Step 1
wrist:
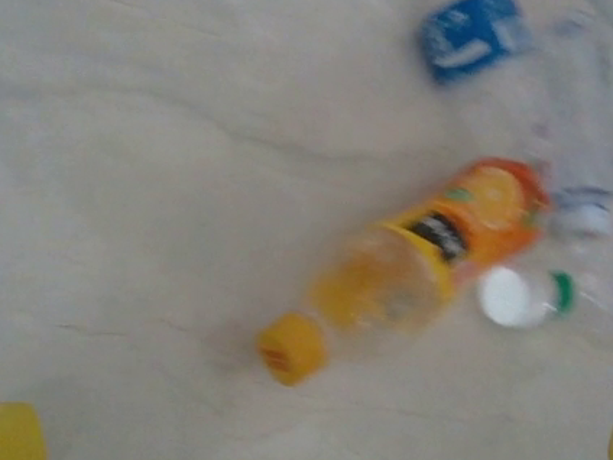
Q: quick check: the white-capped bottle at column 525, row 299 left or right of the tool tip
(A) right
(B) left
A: (A) right
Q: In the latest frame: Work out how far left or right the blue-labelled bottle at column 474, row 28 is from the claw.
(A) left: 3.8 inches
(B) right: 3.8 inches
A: (B) right: 3.8 inches
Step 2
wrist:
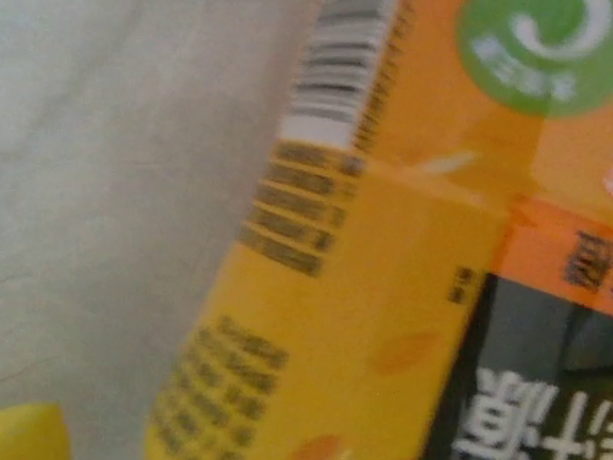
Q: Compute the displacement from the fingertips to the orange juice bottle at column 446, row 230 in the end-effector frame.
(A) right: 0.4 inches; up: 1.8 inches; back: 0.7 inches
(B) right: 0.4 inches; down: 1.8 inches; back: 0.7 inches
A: (A) right: 0.4 inches; up: 1.8 inches; back: 0.7 inches
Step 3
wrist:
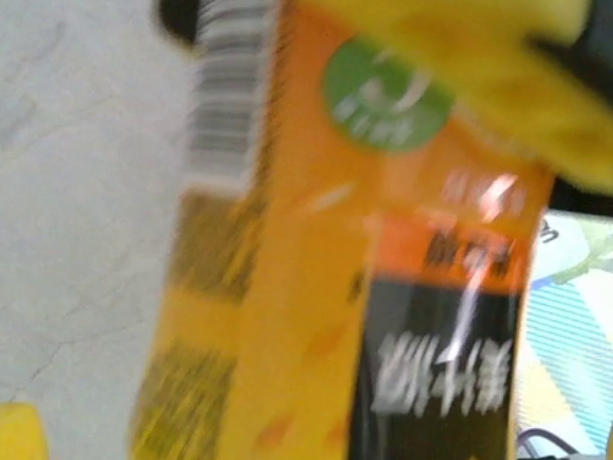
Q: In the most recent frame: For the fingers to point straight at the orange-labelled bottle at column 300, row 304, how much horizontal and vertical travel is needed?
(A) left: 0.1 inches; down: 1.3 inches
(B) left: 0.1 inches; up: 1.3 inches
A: (B) left: 0.1 inches; up: 1.3 inches
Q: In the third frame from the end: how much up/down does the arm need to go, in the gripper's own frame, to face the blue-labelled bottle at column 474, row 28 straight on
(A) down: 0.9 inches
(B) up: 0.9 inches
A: (B) up: 0.9 inches
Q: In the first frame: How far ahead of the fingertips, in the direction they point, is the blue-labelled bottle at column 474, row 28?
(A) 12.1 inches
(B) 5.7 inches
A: (A) 12.1 inches
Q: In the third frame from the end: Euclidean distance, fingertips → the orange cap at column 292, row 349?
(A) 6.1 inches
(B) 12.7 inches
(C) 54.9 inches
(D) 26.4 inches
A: (A) 6.1 inches
